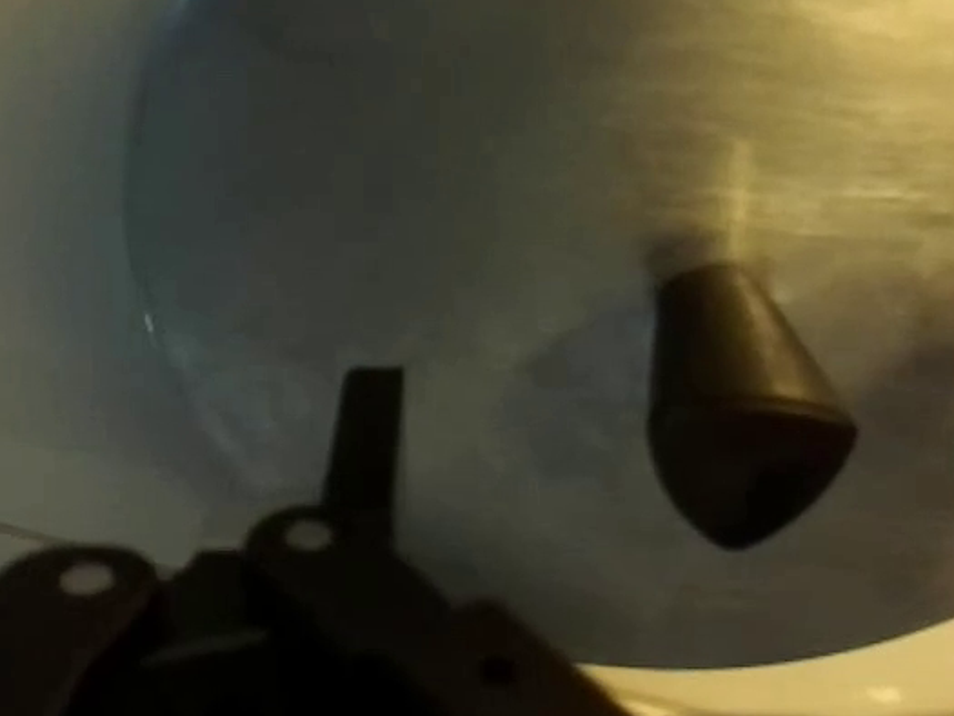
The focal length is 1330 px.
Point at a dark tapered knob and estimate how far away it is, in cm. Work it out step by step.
Location: (744, 400)
Endpoints: (650, 453), (806, 349)
Span in pixels = √((806 - 650)² + (453 - 349)²) = 187 px
True span ≈ 2.0 cm
Distance from the camera = focal length × true span / span in pixels = 1330 × 2.0 / 187 = 14.2 cm
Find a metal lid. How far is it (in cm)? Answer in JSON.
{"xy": [744, 2], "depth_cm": 14.6}
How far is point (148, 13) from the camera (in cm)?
17.8
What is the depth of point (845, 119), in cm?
15.3
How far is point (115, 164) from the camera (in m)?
0.19
